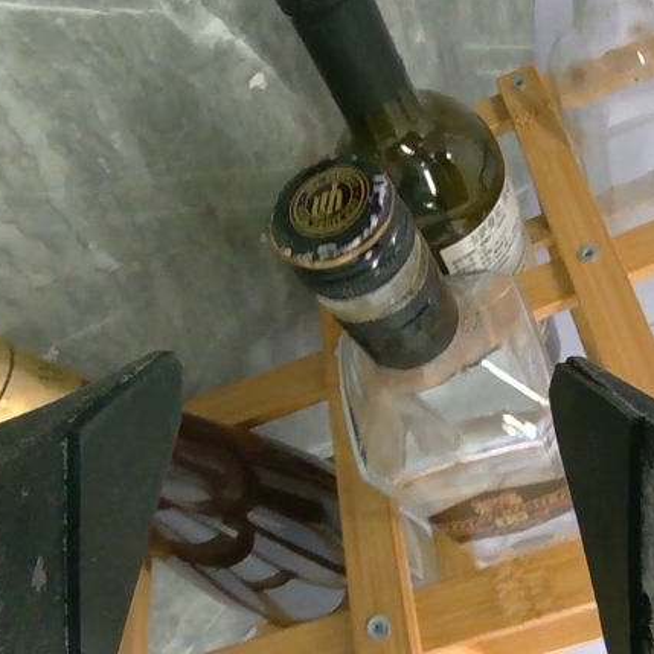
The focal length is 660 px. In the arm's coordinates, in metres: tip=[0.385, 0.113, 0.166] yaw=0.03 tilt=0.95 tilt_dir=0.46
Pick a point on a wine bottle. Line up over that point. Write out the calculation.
Wine bottle: pixel (418, 131)
Spot straight below the gripper: (30, 199)
Gap right in the image ≈ 0.108 m
Gap up in the image ≈ 0.016 m
Image right, in the arm's axes = (cos(yaw), sin(yaw)) = (cos(0.03), sin(0.03)) = (1.000, 0.030)
Image up, in the arm's axes = (-sin(yaw), cos(yaw)) = (-0.030, 1.000)
Move = gap right · image right + gap up · image up = 0.108 · (1.000, 0.030) + 0.016 · (-0.030, 1.000) = (0.108, 0.019) m
New position = tip + move = (0.385, 0.113) + (0.108, 0.019) = (0.493, 0.132) m
Length of the move = √(0.108² + 0.019²) = 0.110 m
Lined up before the move (within 0.02 m)? 0.110 ≥ 0.02, so no
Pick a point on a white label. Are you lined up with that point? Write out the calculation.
White label: pixel (490, 249)
Spot straight below the gripper: (30, 199)
Gap right in the image ≈ 0.127 m
Gap up in the image ≈ -0.034 m
Image right, in the arm's axes = (cos(yaw), sin(yaw)) = (cos(0.03), sin(0.03)) = (1.000, 0.030)
Image up, in the arm's axes = (-sin(yaw), cos(yaw)) = (-0.030, 1.000)
Move = gap right · image right + gap up · image up = 0.127 · (1.000, 0.030) + (-0.034) · (-0.030, 1.000) = (0.128, -0.030) m
New position = tip + move = (0.385, 0.113) + (0.128, -0.030) = (0.513, 0.083) m
Length of the move = √(0.128² + (-0.030)²) = 0.131 m
Lined up (within 0.02 m)? 0.131 ≥ 0.02, so no
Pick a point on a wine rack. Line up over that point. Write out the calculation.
Wine rack: pixel (516, 607)
Spot straight below the gripper: (30, 199)
Gap right in the image ≈ 0.036 m
Gap up in the image ≈ -0.102 m
Image right, in the arm's axes = (cos(yaw), sin(yaw)) = (cos(0.03), sin(0.03)) = (1.000, 0.030)
Image up, in the arm's axes = (-sin(yaw), cos(yaw)) = (-0.030, 1.000)
Move = gap right · image right + gap up · image up = 0.036 · (1.000, 0.030) + (-0.102) · (-0.030, 1.000) = (0.039, -0.101) m
New position = tip + move = (0.385, 0.113) + (0.039, -0.101) = (0.424, 0.012) m
Length of the move = √(0.039² + (-0.101)²) = 0.108 m
Lined up before the move (within 0.02 m)? 0.108 ≥ 0.02, so no
